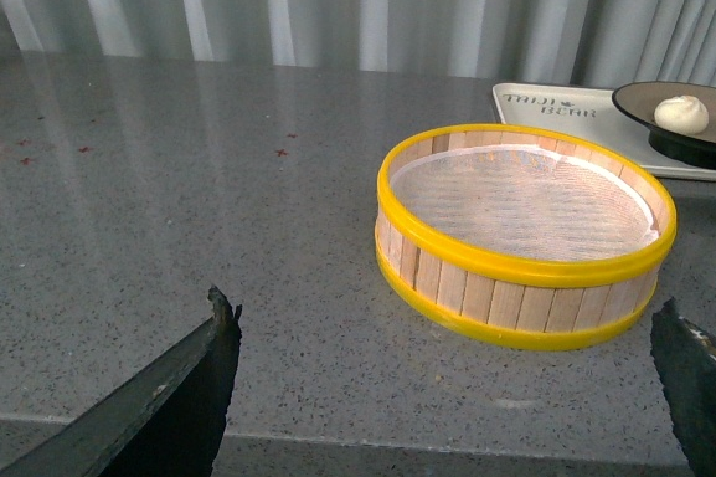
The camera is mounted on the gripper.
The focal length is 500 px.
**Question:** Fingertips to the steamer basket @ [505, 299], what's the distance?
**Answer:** 20.6 cm

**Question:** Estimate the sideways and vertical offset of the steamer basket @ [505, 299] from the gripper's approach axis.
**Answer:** right 5.7 cm, then down 11.9 cm

